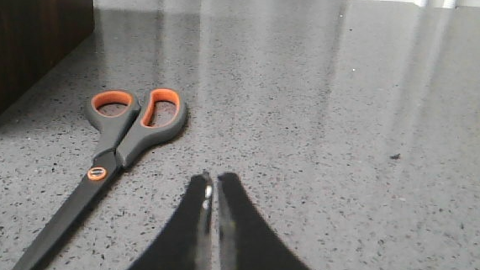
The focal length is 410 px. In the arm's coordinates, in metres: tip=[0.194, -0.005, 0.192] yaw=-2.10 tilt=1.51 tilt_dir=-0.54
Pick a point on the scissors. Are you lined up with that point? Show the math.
Scissors: pixel (121, 143)
Spot straight below the gripper: below the image
Error right in the image ≈ -0.058 m
Error up in the image ≈ 0.140 m
Image right, in the arm's axes = (cos(yaw), sin(yaw)) = (cos(-2.10), sin(-2.10)) = (-0.505, -0.863)
Image up, in the arm's axes = (-sin(yaw), cos(yaw)) = (0.863, -0.505)
Move = error right · image right + error up · image up = -0.058 · (-0.505, -0.863) + 0.140 · (0.863, -0.505) = (0.150, -0.021) m
Target = tip + move = (0.194, -0.005) + (0.150, -0.021) = (0.344, -0.026) m
Length of the move = √(0.150² + (-0.021)²) = 0.151 m
Lined up (within 0.02 m)? 0.151 ≥ 0.02, so no
